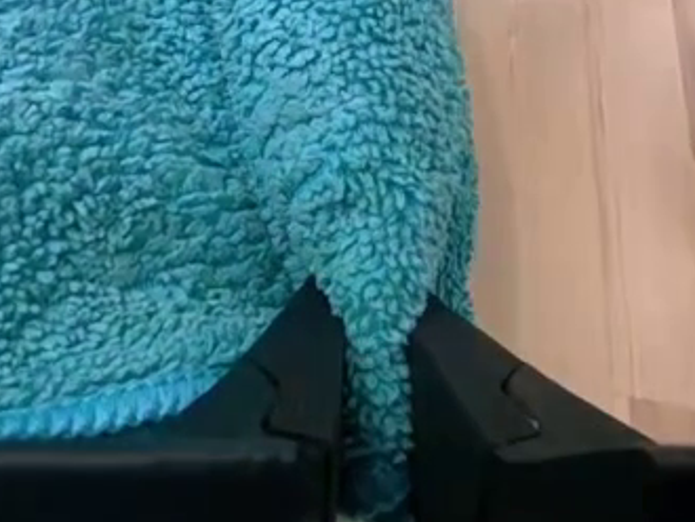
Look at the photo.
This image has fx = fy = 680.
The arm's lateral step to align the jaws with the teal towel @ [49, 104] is 2 in left.
